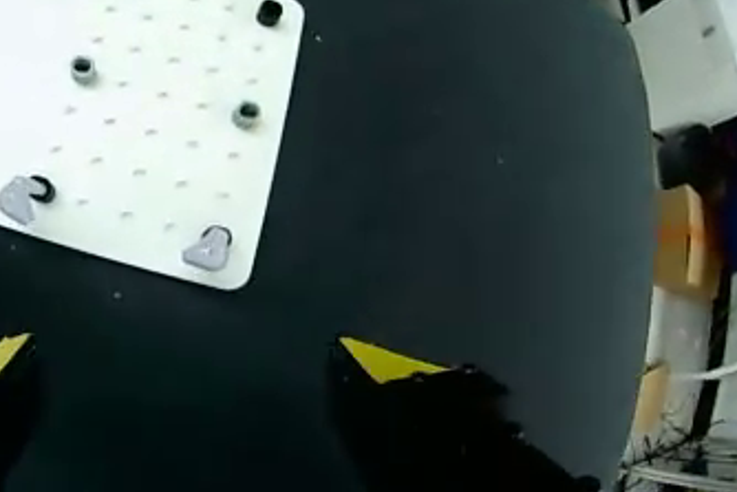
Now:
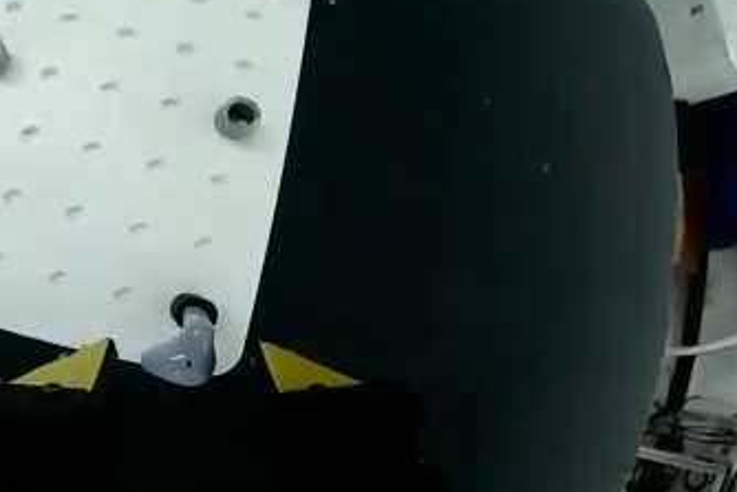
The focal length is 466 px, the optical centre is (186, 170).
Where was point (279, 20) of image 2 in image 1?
[276, 52]
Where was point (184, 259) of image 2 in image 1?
[211, 206]
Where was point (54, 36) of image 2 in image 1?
[125, 61]
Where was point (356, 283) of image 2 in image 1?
[334, 234]
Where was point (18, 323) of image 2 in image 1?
[96, 246]
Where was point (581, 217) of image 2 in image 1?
[538, 202]
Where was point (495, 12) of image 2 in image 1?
[454, 40]
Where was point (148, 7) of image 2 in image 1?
[188, 43]
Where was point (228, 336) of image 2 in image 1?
[240, 257]
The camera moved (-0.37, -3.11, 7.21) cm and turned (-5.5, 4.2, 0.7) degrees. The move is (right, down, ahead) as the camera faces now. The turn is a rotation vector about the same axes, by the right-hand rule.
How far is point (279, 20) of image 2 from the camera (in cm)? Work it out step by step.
In image 1: (276, 52)
Lens distortion: small
With the camera's turn undone = (276, 52) rotated by (5.5, -4.2, -0.7) degrees = (241, 4)
Parallax in x = 241 - 279 = -38 px
Pixels from centre = 241 - 186 = 55 px
Depth = (focal length * move right - pixels from centre * move ahead) / parallax = (466 * (-0.37) - 55 * 7.21) / (-38) = (-172.42 - 396.55) / (-38) = -568.97 / (-38) = 15.0 cm
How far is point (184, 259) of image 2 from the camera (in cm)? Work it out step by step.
In image 1: (211, 206)
Lens distortion: small
With the camera's turn undone = (211, 206) rotated by (5.5, -4.2, -0.7) degrees = (177, 161)
Parallax in y = 161 - 259 = -98 px
Pixels from centre = 161 - 170 = -9 px
Depth = (focal length * move down - pixels from centre * move ahead) / parallax = (466 * (-3.11) - (-9) * 7.21) / (-98) = (-1449.26 - (-64.89)) / (-98) = -1384.37 / (-98) = 14.1 cm
